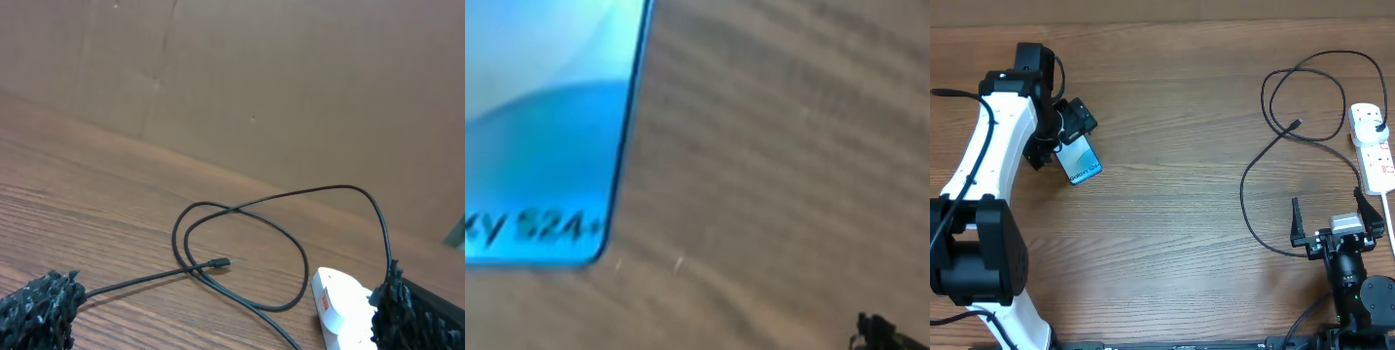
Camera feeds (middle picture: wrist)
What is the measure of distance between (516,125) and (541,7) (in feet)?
0.102

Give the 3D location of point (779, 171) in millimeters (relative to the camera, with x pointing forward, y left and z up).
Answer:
(217, -23, 1)

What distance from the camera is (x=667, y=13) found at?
0.181 m

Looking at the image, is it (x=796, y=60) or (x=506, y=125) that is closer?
(x=506, y=125)

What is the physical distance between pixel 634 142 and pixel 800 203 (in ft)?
0.195

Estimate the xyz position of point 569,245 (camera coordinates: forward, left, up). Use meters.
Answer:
(0.191, 0.036, -0.020)

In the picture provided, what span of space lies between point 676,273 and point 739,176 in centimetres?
3.6

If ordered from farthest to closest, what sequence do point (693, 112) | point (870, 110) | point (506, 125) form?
point (870, 110) → point (693, 112) → point (506, 125)

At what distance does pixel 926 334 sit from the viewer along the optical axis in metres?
0.271

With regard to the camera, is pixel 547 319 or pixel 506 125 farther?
pixel 547 319

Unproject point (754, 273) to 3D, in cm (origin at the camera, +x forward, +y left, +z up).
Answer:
(23.1, -1.7, -3.1)

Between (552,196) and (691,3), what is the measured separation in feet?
0.208

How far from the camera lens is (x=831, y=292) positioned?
0.246m

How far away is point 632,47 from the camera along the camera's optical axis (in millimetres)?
172

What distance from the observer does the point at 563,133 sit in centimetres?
17.5

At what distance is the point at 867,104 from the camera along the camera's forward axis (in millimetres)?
218

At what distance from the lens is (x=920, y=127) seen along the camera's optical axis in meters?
0.229

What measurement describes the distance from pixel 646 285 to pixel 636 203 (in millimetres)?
30

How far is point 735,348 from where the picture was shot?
0.243 meters

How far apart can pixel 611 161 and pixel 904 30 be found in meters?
0.093

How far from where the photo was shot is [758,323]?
0.792 feet

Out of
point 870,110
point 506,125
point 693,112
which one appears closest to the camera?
point 506,125
